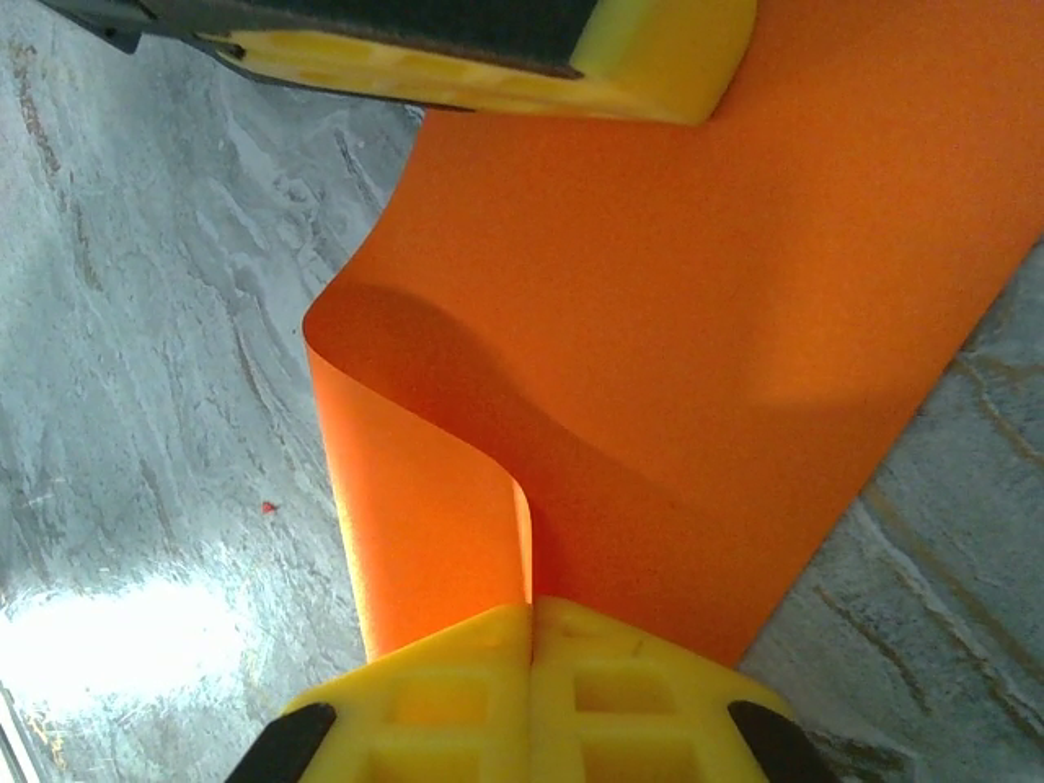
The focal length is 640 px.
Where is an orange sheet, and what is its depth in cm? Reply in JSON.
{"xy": [687, 327], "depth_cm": 9.0}
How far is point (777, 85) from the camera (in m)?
0.084
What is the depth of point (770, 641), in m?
0.087
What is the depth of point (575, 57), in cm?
5.8
